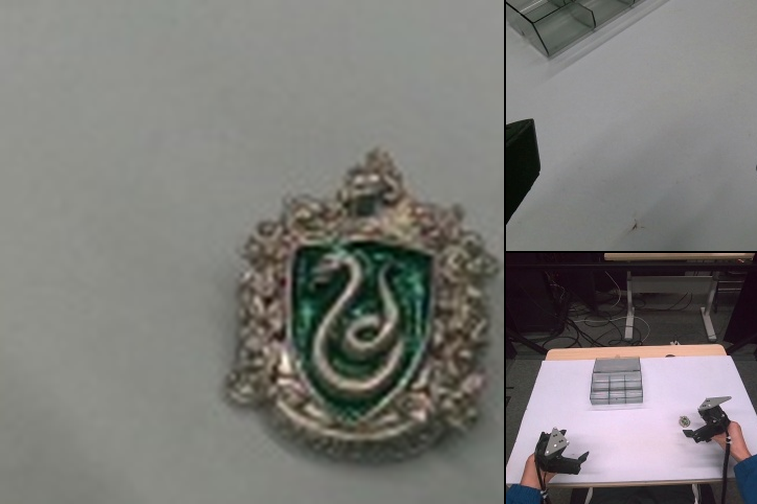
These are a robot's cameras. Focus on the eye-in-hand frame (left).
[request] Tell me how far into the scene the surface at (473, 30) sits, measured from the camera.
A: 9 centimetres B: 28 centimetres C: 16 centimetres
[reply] C
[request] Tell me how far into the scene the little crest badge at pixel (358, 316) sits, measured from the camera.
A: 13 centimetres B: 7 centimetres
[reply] A
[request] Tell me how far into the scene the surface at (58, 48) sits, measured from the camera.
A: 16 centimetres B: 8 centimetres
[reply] A
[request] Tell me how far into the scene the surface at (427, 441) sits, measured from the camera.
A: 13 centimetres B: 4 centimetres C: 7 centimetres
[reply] A
